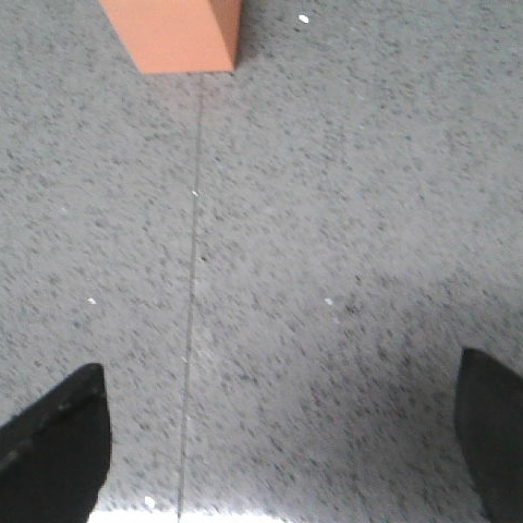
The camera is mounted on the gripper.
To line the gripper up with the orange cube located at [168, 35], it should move 6.4 centimetres to the left and 7.7 centimetres up.
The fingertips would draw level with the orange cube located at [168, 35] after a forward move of 23.0 centimetres.
